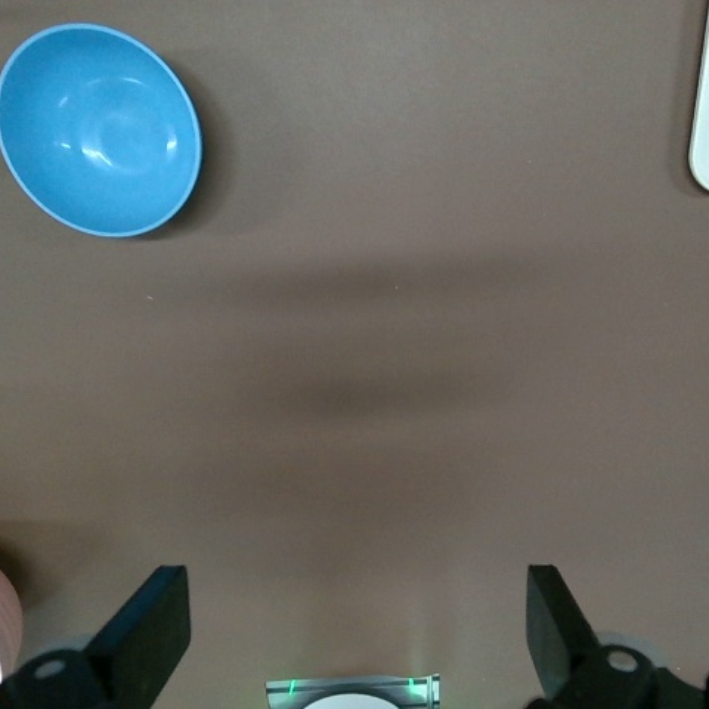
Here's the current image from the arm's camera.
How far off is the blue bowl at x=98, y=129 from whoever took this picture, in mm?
about 420 millimetres
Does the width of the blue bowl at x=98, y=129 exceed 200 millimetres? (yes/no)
no
